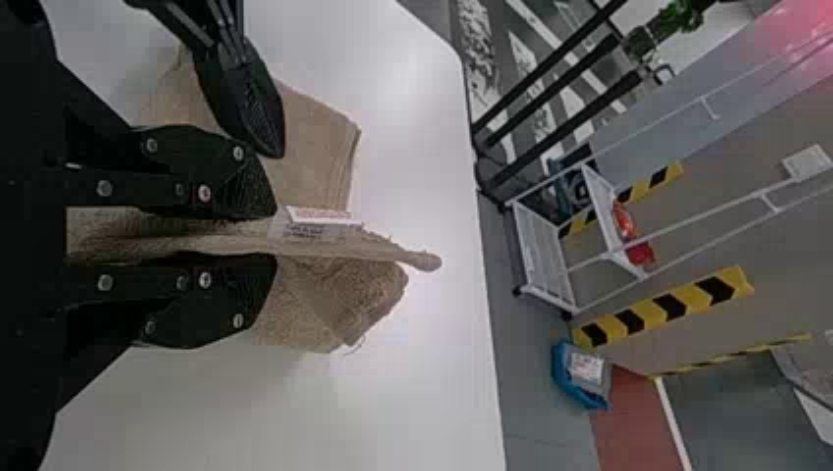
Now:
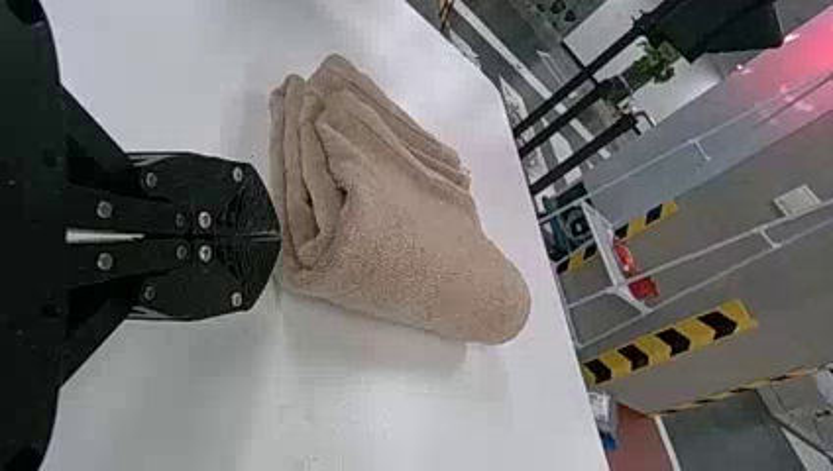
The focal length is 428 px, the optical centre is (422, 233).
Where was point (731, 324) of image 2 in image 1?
[729, 290]
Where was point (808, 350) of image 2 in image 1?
[809, 315]
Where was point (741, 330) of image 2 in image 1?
[739, 296]
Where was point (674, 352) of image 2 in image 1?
[670, 317]
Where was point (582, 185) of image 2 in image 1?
[588, 145]
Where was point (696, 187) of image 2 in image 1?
[702, 148]
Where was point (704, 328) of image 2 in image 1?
[701, 294]
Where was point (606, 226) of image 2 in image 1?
[607, 190]
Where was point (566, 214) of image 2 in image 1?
[571, 177]
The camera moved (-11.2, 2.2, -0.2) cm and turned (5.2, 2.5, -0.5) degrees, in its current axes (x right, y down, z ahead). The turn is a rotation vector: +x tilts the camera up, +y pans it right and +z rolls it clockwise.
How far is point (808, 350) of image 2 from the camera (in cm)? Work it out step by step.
Match in image 1: (809, 315)
Lens distortion: small
Without the rotation = (809, 315) rotated by (-5.2, -2.5, 0.5) degrees = (783, 355)
Shift in x = 783 - 808 = -25 px
Pixels from centre = 783 - 422 = 361 px
Depth = (focal length · move right - pixels from centre · move ahead) / shift = (428 · (-11.2) - 361 · (-0.2)) / (-25) = (-4793.6 - (-72.2)) / (-25) = -4721.4 / (-25) = 188.9 cm
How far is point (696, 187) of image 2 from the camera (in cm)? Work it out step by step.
Match in image 1: (702, 148)
Lens distortion: small
Without the rotation = (702, 148) rotated by (-5.2, -2.5, 0.5) degrees = (673, 192)
Shift in x = 673 - 696 = -23 px
Pixels from centre = 673 - 422 = 251 px
Depth = (focal length · move right - pixels from centre · move ahead) / shift = (428 · (-11.2) - 251 · (-0.2)) / (-23) = (-4793.6 - (-50.2)) / (-23) = -4743.4 / (-23) = 206.2 cm
